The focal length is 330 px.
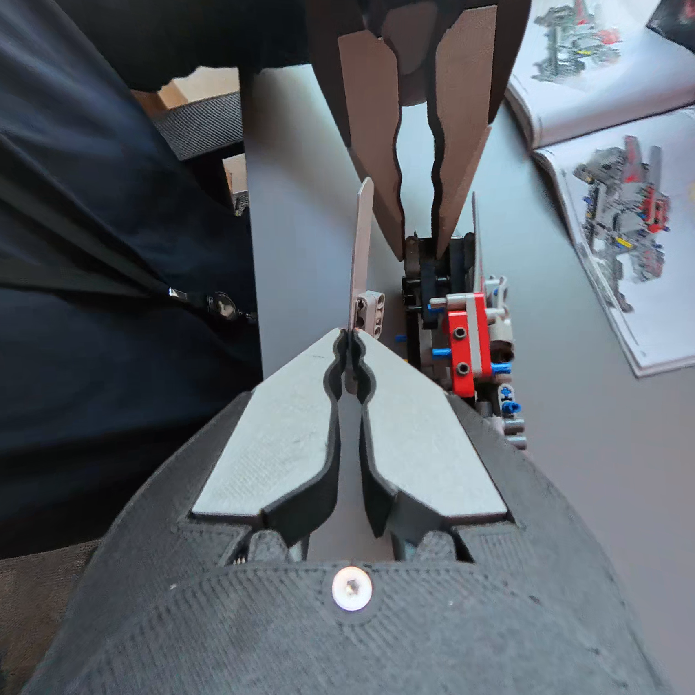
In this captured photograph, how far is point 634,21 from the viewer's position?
297mm

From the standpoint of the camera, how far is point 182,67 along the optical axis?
0.33m

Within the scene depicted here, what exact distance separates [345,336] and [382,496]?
7.2 cm

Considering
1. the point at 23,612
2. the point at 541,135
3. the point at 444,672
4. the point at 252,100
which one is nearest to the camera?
the point at 444,672

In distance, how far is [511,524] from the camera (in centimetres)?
6.1

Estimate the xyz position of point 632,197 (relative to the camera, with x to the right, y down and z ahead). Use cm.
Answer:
(21.1, -10.9, 24.5)

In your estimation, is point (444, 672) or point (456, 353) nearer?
point (444, 672)

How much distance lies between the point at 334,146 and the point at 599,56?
227 mm

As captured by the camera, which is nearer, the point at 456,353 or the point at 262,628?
the point at 262,628

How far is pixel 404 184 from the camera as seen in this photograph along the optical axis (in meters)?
0.29

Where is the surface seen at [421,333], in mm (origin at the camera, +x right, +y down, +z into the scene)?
(43, -7, 190)

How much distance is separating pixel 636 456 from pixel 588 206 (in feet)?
0.59

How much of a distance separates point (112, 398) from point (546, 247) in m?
0.34

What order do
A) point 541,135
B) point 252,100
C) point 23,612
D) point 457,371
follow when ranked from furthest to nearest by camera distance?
point 23,612
point 252,100
point 541,135
point 457,371

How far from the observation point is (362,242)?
0.484 feet

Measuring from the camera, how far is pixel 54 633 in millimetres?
917

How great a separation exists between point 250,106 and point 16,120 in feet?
0.65

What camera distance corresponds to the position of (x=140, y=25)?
0.28 m

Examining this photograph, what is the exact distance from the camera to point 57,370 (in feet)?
0.68

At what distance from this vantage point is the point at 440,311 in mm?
181

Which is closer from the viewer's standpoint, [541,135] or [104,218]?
[104,218]

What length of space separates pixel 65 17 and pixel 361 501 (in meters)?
0.39

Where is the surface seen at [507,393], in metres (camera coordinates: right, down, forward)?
(0.073, 0.022, 0.148)
